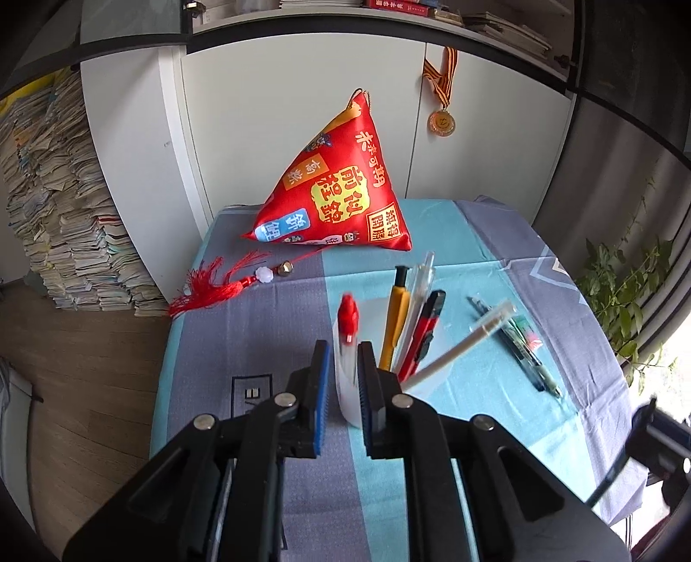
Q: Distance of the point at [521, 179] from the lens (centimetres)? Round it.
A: Roughly 65 cm from the viewpoint.
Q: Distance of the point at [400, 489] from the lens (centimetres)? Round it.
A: Roughly 16 cm from the viewpoint.
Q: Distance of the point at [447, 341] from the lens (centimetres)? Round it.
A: Roughly 25 cm from the viewpoint.
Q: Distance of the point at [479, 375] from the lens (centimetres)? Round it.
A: Roughly 23 cm from the viewpoint.
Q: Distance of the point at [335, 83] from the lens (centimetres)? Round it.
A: Roughly 44 cm from the viewpoint.
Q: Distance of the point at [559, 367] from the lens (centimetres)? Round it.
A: Roughly 23 cm from the viewpoint.
